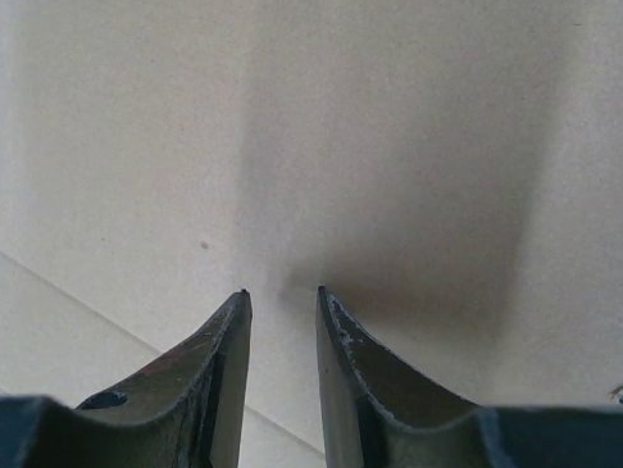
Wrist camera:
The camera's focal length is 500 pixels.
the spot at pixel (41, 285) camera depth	208 mm
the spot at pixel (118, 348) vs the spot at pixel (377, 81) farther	the spot at pixel (118, 348)
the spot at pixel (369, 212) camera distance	142 mm
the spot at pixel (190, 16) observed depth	156 mm
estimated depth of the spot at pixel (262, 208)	156 mm
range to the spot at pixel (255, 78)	150 mm
